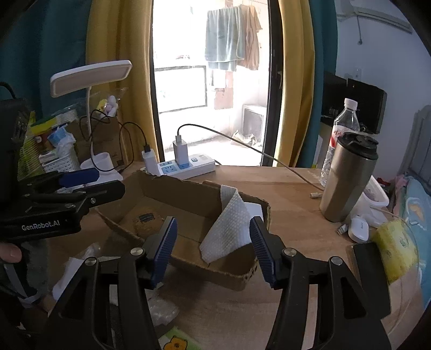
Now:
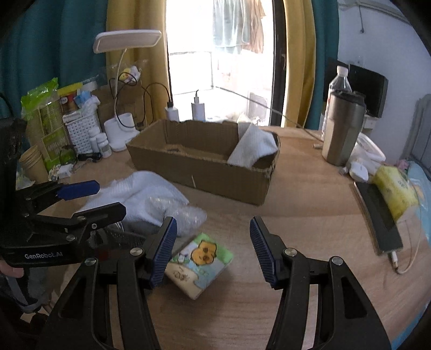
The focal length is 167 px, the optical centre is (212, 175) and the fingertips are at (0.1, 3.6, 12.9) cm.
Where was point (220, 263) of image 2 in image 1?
out of view
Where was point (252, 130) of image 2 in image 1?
[235, 205]
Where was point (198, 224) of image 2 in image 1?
[169, 320]
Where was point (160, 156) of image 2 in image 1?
[130, 236]
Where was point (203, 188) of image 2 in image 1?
[178, 268]
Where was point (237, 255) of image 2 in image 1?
[210, 342]
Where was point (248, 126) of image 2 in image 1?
[232, 195]
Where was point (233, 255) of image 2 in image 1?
[207, 343]
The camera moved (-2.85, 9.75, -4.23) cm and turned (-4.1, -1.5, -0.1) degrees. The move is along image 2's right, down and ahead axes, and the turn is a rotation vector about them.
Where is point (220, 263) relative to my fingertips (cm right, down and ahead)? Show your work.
In image 1: out of view, so can't triangulate
Estimated depth: about 15.0 cm
Right of the camera: about 0.8 cm
Down from the camera: about 8.8 cm
From the fingertips = (right, down, depth) - fingertips = (0.8, 8.8, 15.0) - (0.1, 3.6, 12.9) = (0.7, 5.2, 2.1) cm
Would closing now pinch that exact spot? no
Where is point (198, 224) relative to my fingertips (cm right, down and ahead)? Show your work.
In image 1: (169, 320)
Lens distortion: too large to triangulate
Estimated depth: about 18.2 cm
Right of the camera = (x - centre x) * depth / focal length = (198 - 212) * 18.2 / 167 = -1.5 cm
Down from the camera = (y - centre y) * depth / focal length = (224 - 175) * 18.2 / 167 = 5.3 cm
From the fingertips = (right, down, depth) - fingertips = (-1.5, 5.3, 18.2) - (0.1, 3.6, 12.9) = (-1.6, 1.7, 5.3) cm
Would closing now pinch that exact spot? no
